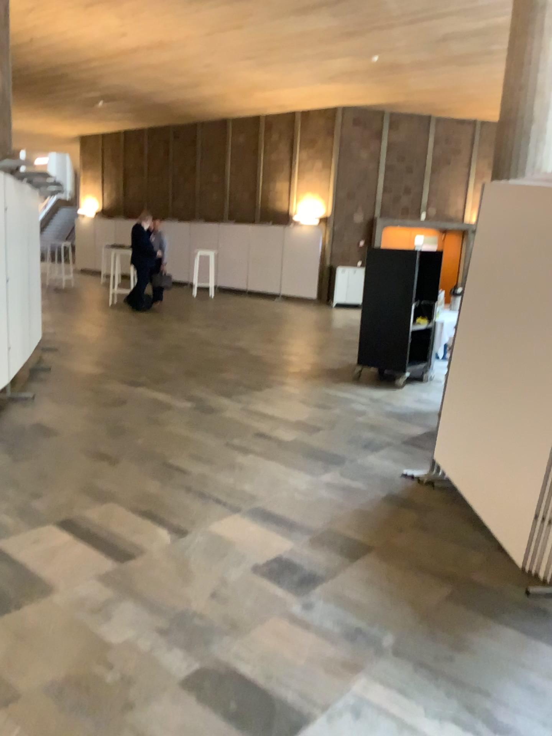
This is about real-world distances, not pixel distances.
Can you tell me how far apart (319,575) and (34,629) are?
1.24 meters

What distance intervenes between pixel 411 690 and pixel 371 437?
285 cm

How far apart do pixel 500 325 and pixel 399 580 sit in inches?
56.8

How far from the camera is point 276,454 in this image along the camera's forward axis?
4391 millimetres

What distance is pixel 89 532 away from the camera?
3.11 m

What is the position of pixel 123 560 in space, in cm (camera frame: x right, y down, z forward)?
(-72, 91, 286)

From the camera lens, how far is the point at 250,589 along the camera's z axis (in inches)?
106

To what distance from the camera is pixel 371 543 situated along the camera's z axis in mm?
3178

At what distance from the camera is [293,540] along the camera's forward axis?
316 cm

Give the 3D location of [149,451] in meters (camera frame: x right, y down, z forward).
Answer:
(-0.90, 0.60, 4.30)

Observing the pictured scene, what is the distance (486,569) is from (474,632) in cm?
56

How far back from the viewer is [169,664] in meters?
2.19

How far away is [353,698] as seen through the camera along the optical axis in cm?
207

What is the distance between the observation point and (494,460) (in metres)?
3.26

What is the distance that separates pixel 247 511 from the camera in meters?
3.46

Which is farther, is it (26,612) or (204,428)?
(204,428)

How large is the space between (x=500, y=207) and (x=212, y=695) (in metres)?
2.75

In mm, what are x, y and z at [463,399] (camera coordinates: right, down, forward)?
(1133, 206, 3721)

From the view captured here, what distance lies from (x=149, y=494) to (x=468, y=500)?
1.88 m
